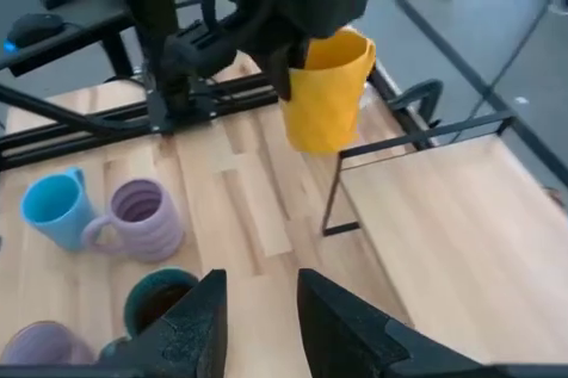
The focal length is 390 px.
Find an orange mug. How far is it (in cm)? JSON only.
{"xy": [327, 88], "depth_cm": 34.1}
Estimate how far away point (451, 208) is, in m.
0.41
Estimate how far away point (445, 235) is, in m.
0.40
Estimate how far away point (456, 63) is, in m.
1.98
